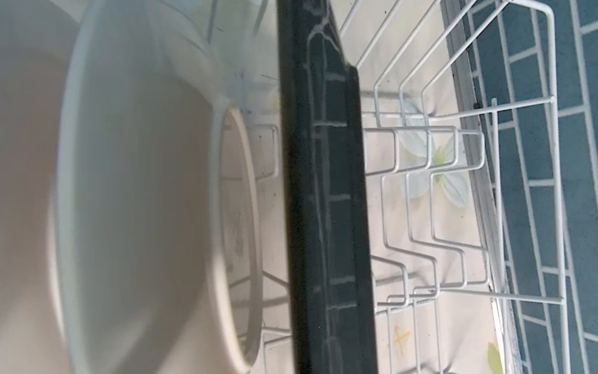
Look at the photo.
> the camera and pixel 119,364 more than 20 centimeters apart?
no
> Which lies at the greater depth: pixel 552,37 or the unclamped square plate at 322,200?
pixel 552,37
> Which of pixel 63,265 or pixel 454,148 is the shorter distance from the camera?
pixel 63,265
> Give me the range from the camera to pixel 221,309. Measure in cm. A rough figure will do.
~14 centimeters
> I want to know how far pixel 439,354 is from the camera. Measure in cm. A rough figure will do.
~34 centimeters
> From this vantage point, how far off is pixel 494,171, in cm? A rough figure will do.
~44 centimeters
